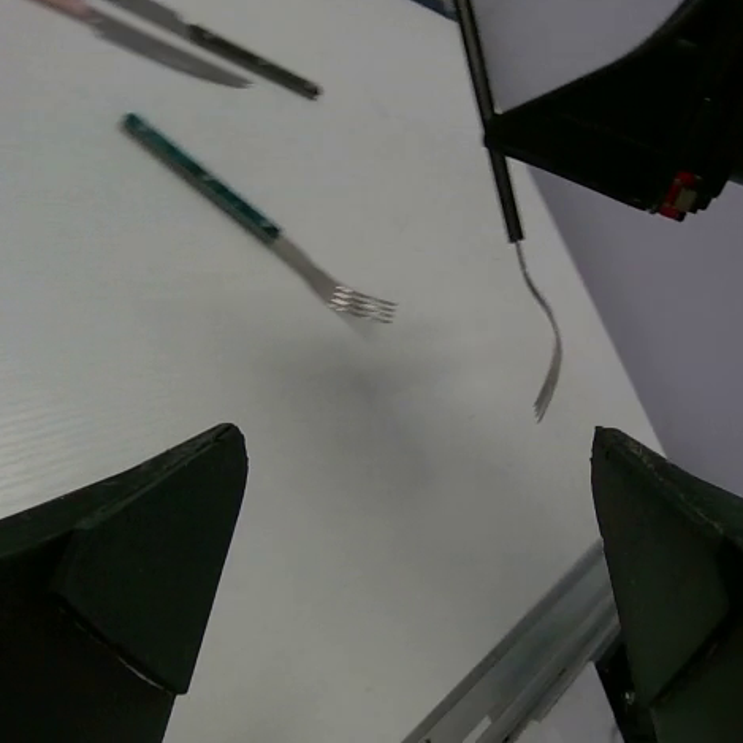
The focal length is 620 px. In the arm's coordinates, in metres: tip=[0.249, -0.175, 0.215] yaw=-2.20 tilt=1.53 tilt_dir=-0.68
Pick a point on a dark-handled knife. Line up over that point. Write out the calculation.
Dark-handled knife: pixel (244, 57)
Going straight down, the gripper lands at: (83, 600)
Gap right in the image ≈ -0.018 m, after correcting for the viewing angle (in raw pixels, the point is right of the landing spot)
Gap up in the image ≈ 0.401 m
Image right, in the arm's axes = (cos(yaw), sin(yaw)) = (cos(-2.20), sin(-2.20)) = (-0.589, -0.808)
Image up, in the arm's axes = (-sin(yaw), cos(yaw)) = (0.808, -0.589)
Move = gap right × image right + gap up × image up = -0.018 × (-0.589, -0.808) + 0.401 × (0.808, -0.589) = (0.335, -0.222) m
Goal = tip + move = (0.249, -0.175) + (0.335, -0.222) = (0.584, -0.397) m
Distance to move = √(0.335² + (-0.222)²) = 0.402 m
Already lined up (within 0.02 m)? 0.402 ≥ 0.02, so no
